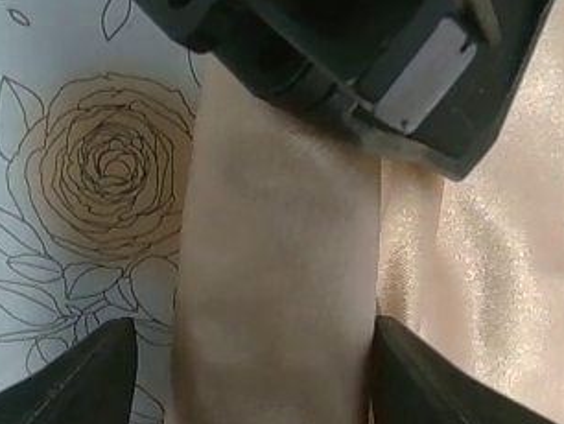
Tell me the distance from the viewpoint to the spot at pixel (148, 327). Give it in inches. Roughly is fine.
~6 in
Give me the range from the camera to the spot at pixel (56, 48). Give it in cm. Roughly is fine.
~14 cm
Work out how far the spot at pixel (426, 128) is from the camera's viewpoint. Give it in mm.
~119 mm
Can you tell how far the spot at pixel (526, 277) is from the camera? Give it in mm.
~167 mm
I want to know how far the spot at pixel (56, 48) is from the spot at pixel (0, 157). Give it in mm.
~24 mm
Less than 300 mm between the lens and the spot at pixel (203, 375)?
yes
